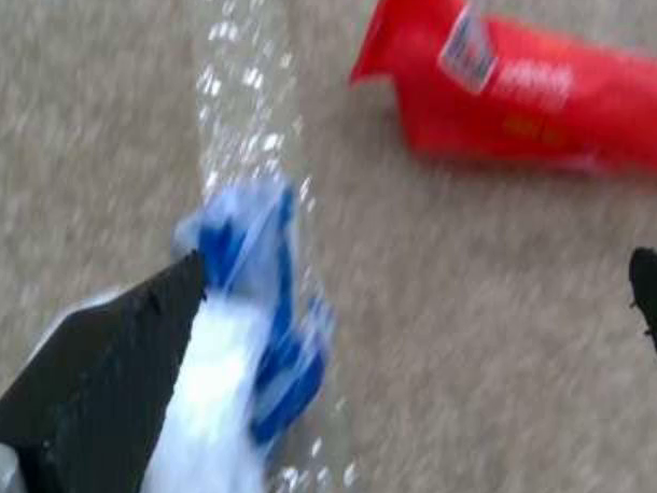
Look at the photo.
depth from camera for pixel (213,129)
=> About 23.1 cm
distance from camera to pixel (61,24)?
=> About 24.3 cm
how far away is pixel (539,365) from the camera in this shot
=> About 20.6 cm
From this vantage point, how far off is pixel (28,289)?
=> About 19.7 cm
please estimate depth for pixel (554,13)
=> About 28.8 cm
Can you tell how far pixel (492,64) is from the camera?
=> About 20.1 cm
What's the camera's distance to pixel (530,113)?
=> About 20.7 cm
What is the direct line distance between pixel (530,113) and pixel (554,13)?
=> About 11.0 cm
